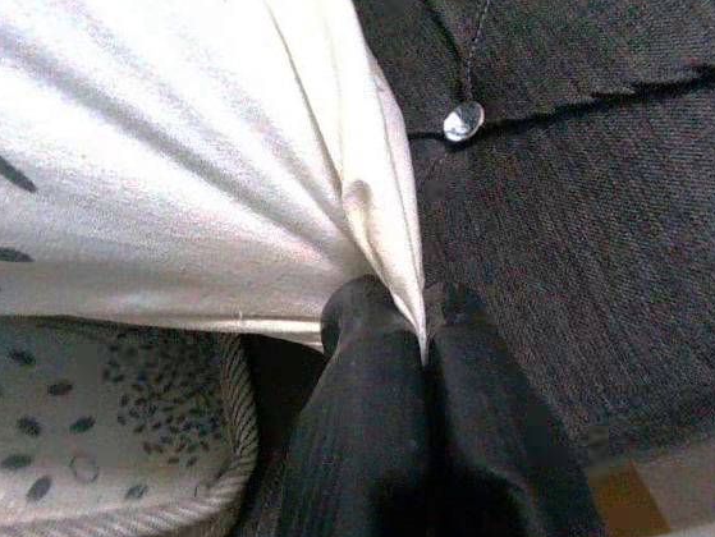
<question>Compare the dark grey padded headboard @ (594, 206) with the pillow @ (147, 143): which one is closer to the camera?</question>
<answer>The pillow</answer>
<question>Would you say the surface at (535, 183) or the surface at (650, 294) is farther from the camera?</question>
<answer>The surface at (535, 183)</answer>
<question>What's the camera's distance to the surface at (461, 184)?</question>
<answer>7.4in</answer>
